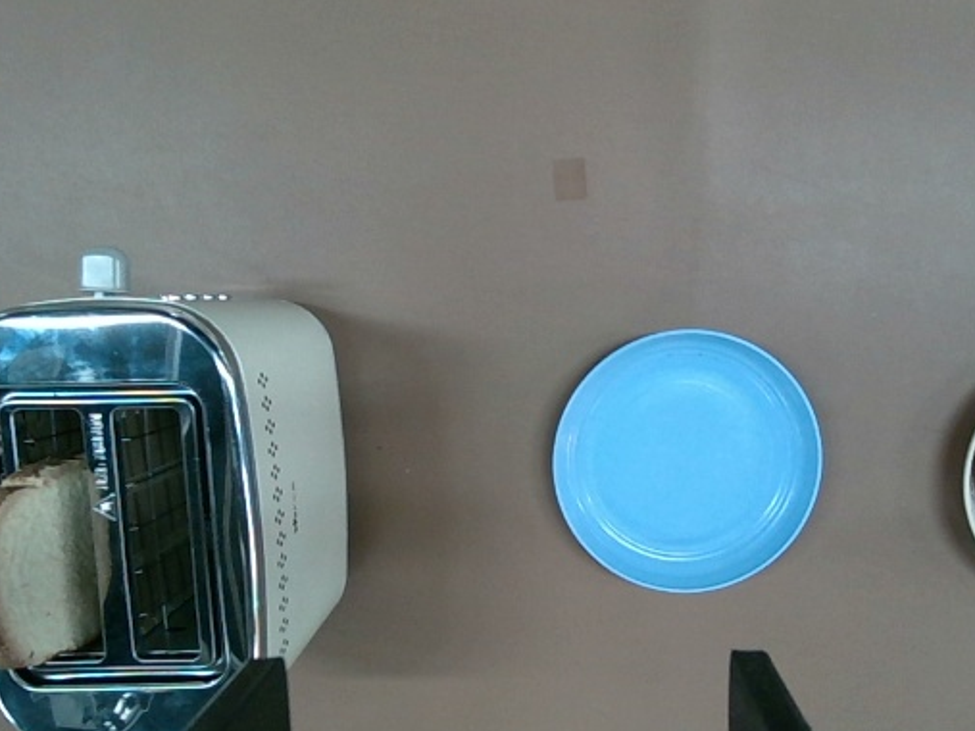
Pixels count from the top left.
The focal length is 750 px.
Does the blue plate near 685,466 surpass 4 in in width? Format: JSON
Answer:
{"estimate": true}
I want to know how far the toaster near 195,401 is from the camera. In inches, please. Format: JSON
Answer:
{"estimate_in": 15.1}
